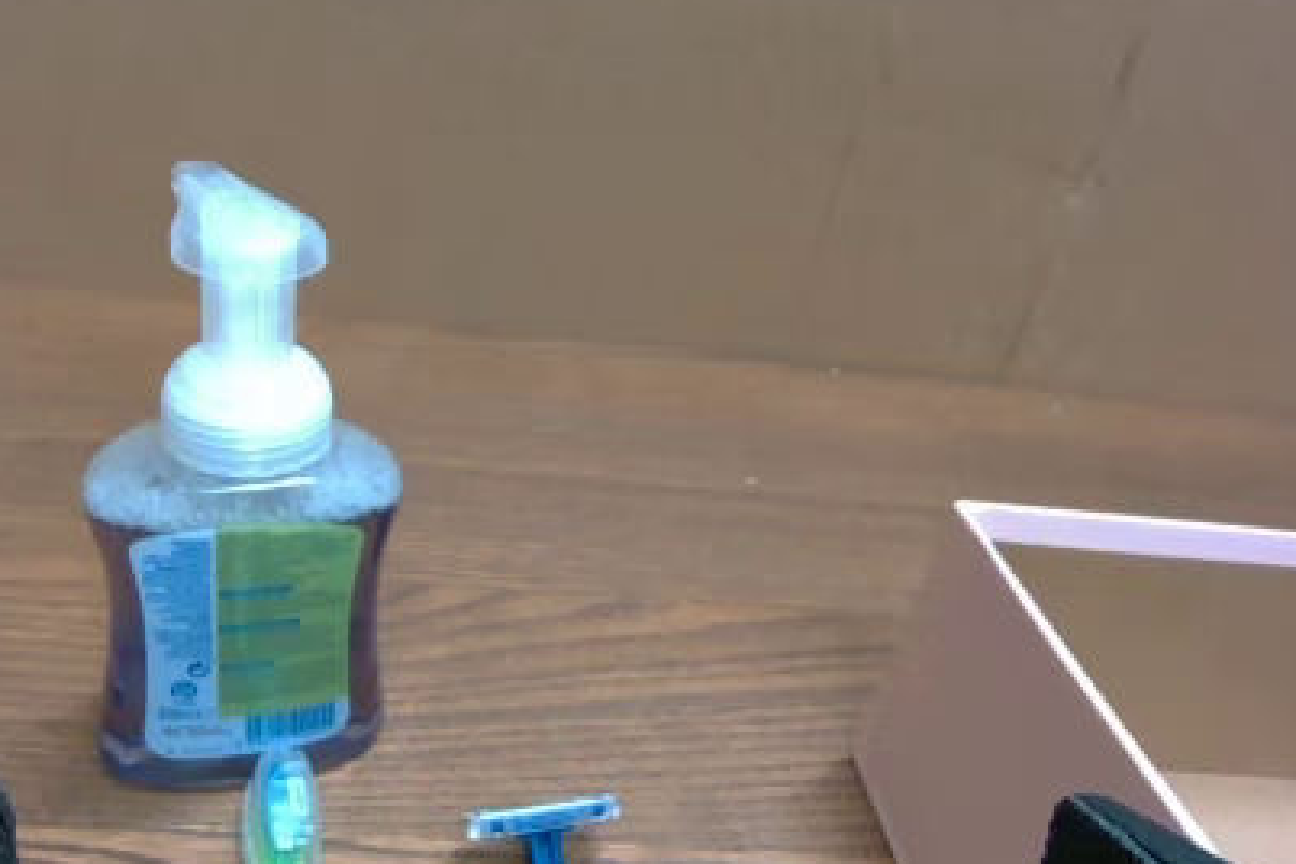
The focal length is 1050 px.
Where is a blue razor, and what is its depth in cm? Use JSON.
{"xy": [543, 823], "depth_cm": 29.4}
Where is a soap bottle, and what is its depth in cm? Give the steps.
Location: (243, 491)
Edge pixels: (85, 475), (398, 475)
Size in the image = 398 - 85 = 313 px
Physical size ~ 7.8 cm
Depth = focal length * physical size / size in the image = 1050 * 7.8 / 313 = 26.2 cm
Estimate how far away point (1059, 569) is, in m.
0.313
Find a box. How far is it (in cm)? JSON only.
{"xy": [1287, 685], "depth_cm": 34.6}
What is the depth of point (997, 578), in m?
0.280
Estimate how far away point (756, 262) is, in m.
0.606
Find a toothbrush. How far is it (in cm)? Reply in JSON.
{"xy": [278, 833], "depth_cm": 27.5}
